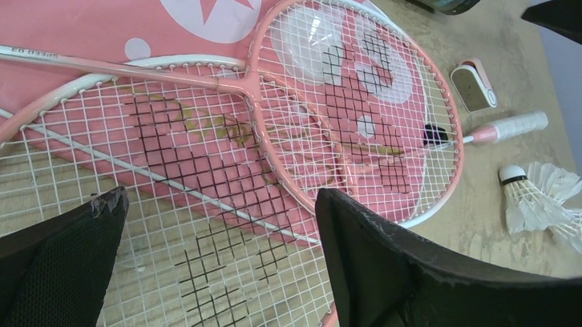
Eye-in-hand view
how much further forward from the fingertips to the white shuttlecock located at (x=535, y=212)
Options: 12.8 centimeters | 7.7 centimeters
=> 12.8 centimeters
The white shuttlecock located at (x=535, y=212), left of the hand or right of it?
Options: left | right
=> right
